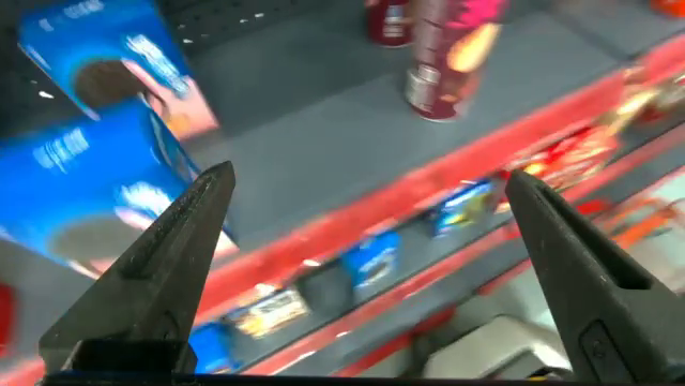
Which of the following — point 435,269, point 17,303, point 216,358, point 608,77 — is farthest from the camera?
point 435,269

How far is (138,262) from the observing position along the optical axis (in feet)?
0.27

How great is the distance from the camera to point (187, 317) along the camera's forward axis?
0.303 ft

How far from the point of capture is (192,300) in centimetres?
9.5

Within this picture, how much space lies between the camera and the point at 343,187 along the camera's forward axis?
0.32 m

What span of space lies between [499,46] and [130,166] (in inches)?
15.86

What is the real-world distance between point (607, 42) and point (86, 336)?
0.53 metres

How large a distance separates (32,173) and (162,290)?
0.574ft

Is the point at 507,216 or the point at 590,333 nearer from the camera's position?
the point at 590,333

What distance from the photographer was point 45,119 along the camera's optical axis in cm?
39.3

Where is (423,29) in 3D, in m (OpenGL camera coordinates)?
(0.067, 0.139, -0.288)

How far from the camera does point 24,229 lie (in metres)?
0.19

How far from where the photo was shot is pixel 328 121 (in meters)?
0.36

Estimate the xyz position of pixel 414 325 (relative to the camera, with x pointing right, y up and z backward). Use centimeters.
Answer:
(21.5, -37.9, -103.9)

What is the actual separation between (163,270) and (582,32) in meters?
0.51

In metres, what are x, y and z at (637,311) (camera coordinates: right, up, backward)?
(0.061, -0.023, -0.072)

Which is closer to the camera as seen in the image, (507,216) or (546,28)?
(546,28)

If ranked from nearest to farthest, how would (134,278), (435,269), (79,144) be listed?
(134,278) → (79,144) → (435,269)

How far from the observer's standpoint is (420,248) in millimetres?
736

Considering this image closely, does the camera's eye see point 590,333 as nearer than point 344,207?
Yes

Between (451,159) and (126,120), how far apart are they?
272mm

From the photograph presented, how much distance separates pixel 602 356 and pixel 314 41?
426mm

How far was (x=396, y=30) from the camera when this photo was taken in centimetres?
40.3
